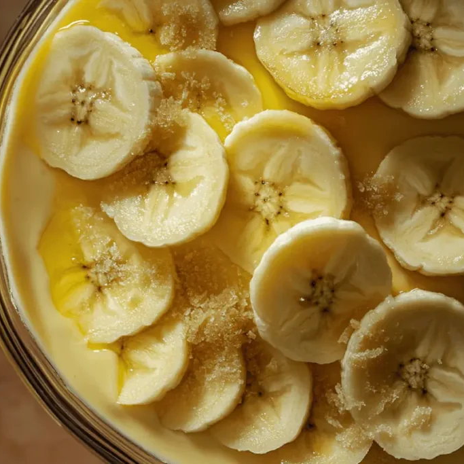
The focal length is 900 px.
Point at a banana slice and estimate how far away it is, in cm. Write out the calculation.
Position in the image: (278, 182)
Edges: (229, 256), (317, 125)
Size in pixels = sqrt((317 - 229)^2 + (256 - 125)^2) = 158 px
True size ≈ 3.3 cm
Distance = focal length * true size / size in pixels = 900 * 3.3 / 158 = 18.8 cm
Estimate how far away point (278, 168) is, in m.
0.188
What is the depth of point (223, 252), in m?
0.191
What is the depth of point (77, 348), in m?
0.198
